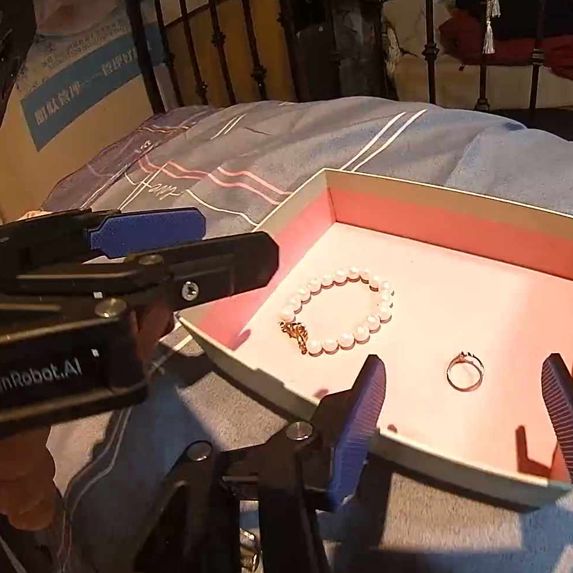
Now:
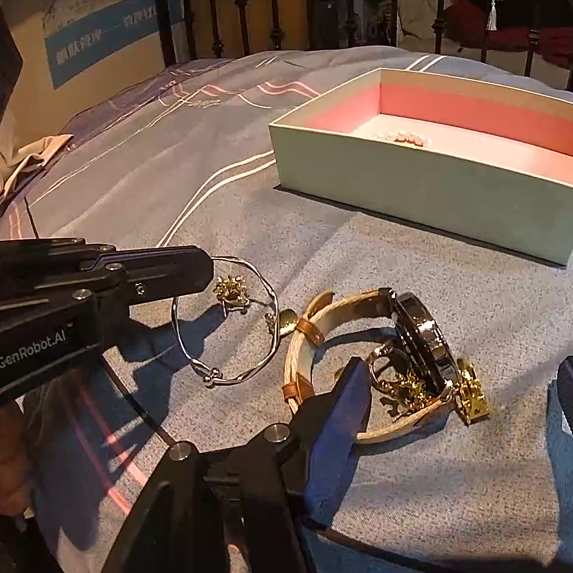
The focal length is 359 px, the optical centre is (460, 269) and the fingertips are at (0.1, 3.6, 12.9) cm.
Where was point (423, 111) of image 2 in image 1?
[388, 222]
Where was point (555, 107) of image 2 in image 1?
[559, 226]
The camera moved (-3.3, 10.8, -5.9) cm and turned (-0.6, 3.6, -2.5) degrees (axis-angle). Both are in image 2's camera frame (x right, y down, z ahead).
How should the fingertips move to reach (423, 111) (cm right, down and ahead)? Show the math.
Same point in image 1: (388, 222)
Lens distortion: too large to triangulate
Estimated depth: about 30.8 cm
Right of the camera: about -3.4 cm
Down from the camera: about -14.6 cm
From the fingertips = (right, down, depth) - fingertips = (-3.4, -14.6, 30.8) - (0.1, 3.6, 12.9) = (-3.5, -18.2, 17.9) cm
Would closing now pinch that exact spot? no
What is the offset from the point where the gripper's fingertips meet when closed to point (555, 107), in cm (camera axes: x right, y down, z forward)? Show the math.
Same point in image 1: (559, 226)
Lens distortion: too large to triangulate
Estimated depth: about 26.8 cm
Right of the camera: about 7.9 cm
Down from the camera: about -13.3 cm
From the fingertips = (right, down, depth) - fingertips = (7.9, -13.3, 26.8) - (0.1, 3.6, 12.9) = (7.8, -16.9, 13.9) cm
Would closing now pinch that exact spot? no
